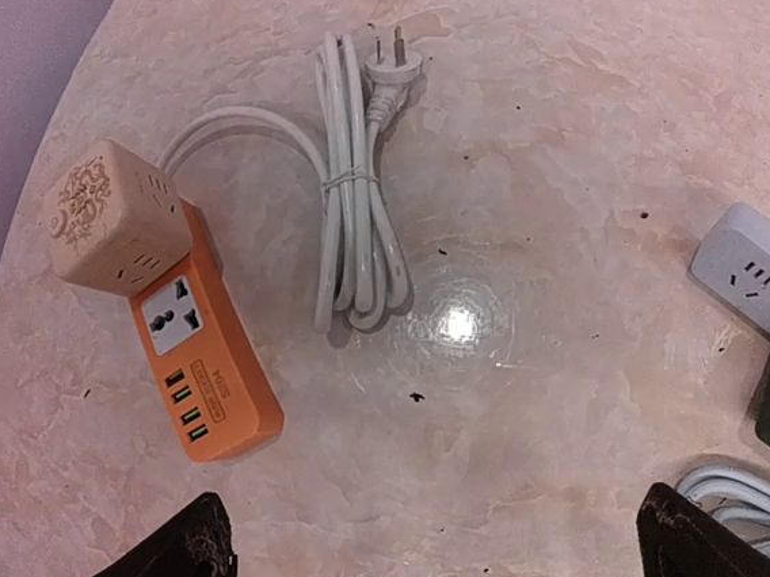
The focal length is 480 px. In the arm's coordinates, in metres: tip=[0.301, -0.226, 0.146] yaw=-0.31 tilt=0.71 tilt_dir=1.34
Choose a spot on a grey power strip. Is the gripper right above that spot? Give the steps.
Grey power strip: pixel (746, 262)
Where the gripper would land: (451, 453)
Offset right in the image ≈ 0.151 m
Offset up in the image ≈ 0.083 m
Image right, in the arm's axes = (cos(yaw), sin(yaw)) = (cos(-0.31), sin(-0.31)) = (0.952, -0.305)
Image up, in the arm's axes = (-sin(yaw), cos(yaw)) = (0.305, 0.952)
Move = offset right × image right + offset up × image up = 0.151 × (0.952, -0.305) + 0.083 × (0.305, 0.952) = (0.169, 0.033) m
Target = tip + move = (0.301, -0.226) + (0.169, 0.033) = (0.470, -0.193) m
Distance to move = √(0.169² + 0.033²) = 0.172 m
Lined up (within 0.02 m)? 0.172 ≥ 0.02, so no
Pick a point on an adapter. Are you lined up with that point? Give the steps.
Adapter: pixel (218, 398)
Where the gripper would land: (451, 453)
Offset right in the image ≈ -0.114 m
Offset up in the image ≈ 0.027 m
Image right, in the arm's axes = (cos(yaw), sin(yaw)) = (cos(-0.31), sin(-0.31)) = (0.952, -0.305)
Image up, in the arm's axes = (-sin(yaw), cos(yaw)) = (0.305, 0.952)
Move = offset right × image right + offset up × image up = -0.114 × (0.952, -0.305) + 0.027 × (0.305, 0.952) = (-0.100, 0.060) m
Target = tip + move = (0.301, -0.226) + (-0.100, 0.060) = (0.201, -0.166) m
Distance to move = √((-0.100)² + 0.060²) = 0.117 m
Lined up (within 0.02 m)? 0.117 ≥ 0.02, so no
